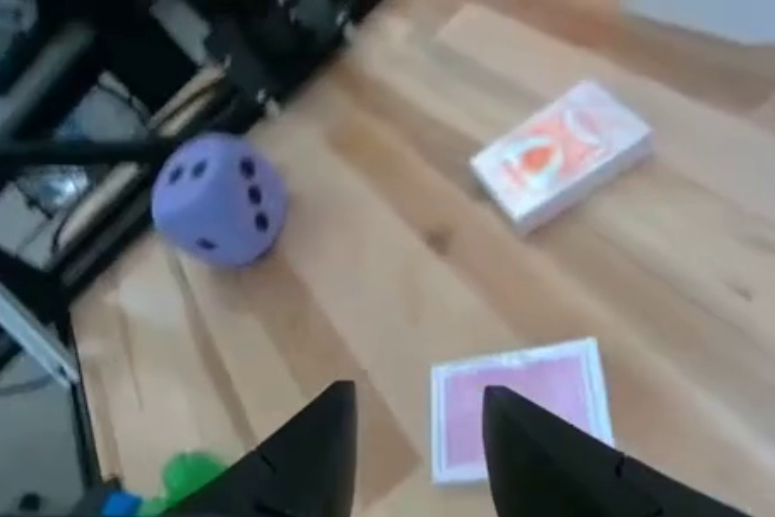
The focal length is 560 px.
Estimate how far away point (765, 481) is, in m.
0.237
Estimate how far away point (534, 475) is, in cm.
8.0
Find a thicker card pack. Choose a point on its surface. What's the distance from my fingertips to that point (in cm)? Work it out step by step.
Where the fingertips would meet: at (421, 405), depth ≈ 10.9 cm
Thicker card pack: at (560, 151), depth ≈ 34.3 cm
Ahead = object depth − fingertip depth = 34.3 − 10.9 = 23.4 cm
Right of the fingertips ≈ 10.9 cm
Down from the fingertips ≈ -11.7 cm
Straight-line distance = √(ahead² + right² + down²) = √(23.4² + 10.9² + (-11.7)²) = 28.3 cm
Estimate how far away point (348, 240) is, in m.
0.431
